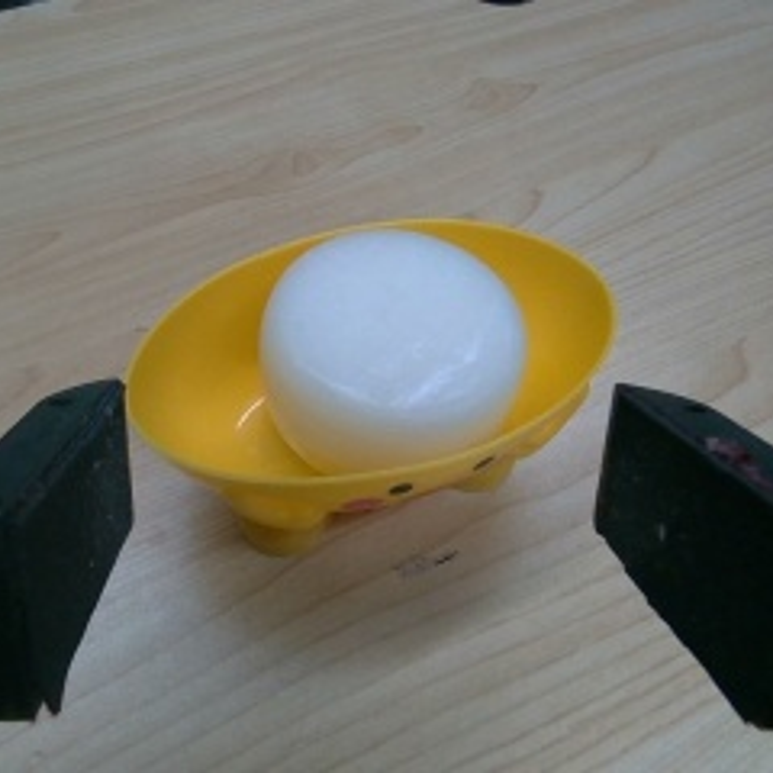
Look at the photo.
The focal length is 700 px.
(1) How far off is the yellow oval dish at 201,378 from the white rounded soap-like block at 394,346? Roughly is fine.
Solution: 5 cm.
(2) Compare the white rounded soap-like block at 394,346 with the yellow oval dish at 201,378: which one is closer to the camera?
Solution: The white rounded soap-like block.
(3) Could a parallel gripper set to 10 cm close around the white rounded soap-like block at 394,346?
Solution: Yes.
